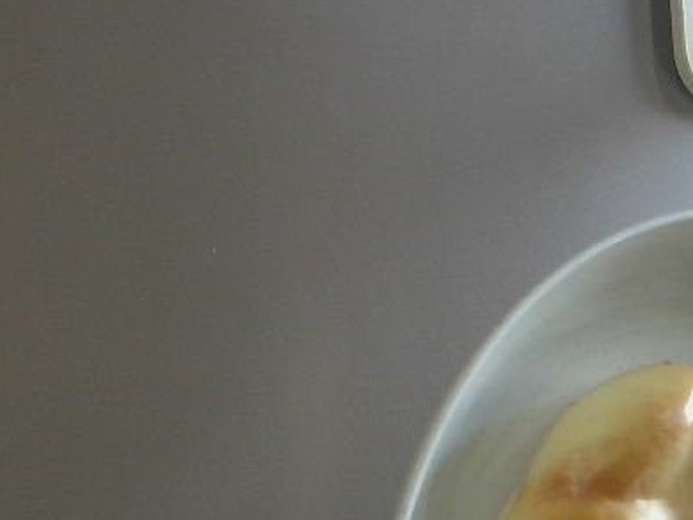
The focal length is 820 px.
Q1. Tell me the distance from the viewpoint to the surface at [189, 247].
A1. It's about 33.4 centimetres away.

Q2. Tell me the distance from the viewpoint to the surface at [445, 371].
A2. It's about 38.4 centimetres away.

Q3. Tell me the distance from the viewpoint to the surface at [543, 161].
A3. It's about 42.0 centimetres away.

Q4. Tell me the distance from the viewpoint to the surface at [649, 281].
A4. It's about 18.6 centimetres away.

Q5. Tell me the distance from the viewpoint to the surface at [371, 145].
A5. It's about 37.6 centimetres away.

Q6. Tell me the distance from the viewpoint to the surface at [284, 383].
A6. It's about 34.8 centimetres away.

